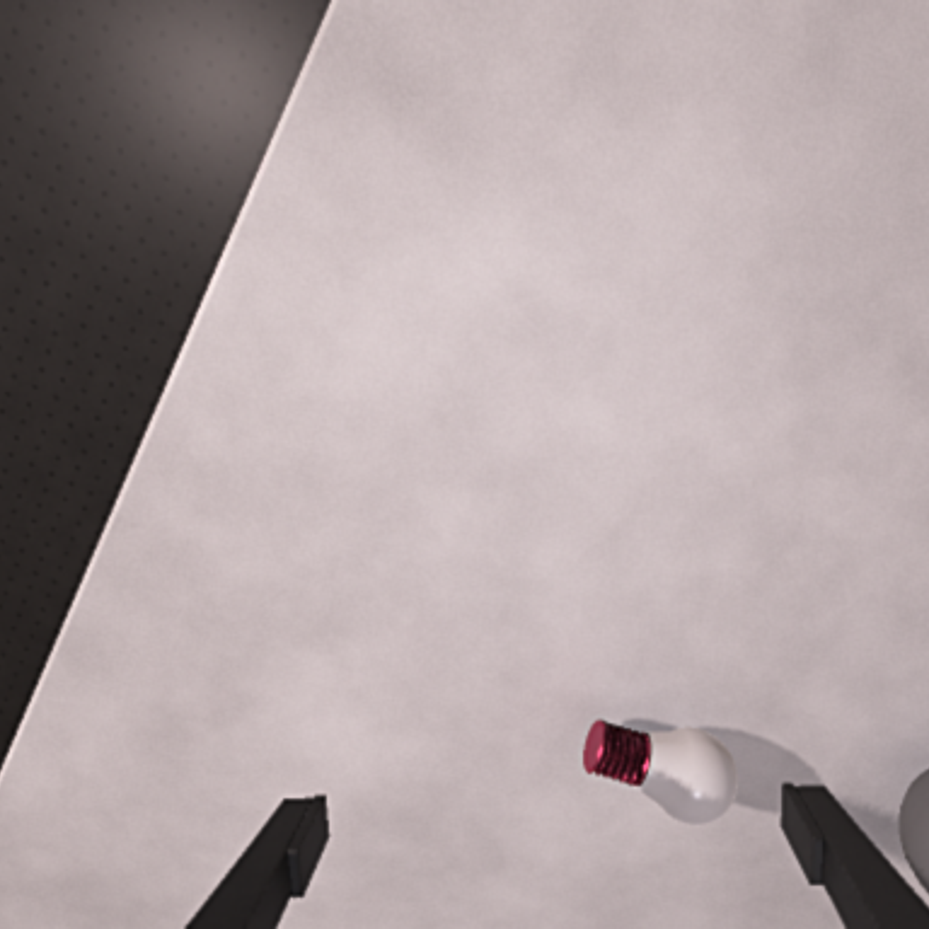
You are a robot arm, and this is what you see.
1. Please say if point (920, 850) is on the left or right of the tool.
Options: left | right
right
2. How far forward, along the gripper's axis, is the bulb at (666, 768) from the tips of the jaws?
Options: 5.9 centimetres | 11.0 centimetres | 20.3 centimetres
5.9 centimetres
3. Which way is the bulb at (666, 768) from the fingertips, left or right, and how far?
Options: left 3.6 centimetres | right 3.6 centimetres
right 3.6 centimetres
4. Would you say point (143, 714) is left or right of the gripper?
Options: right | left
left
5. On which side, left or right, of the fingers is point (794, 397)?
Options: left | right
right
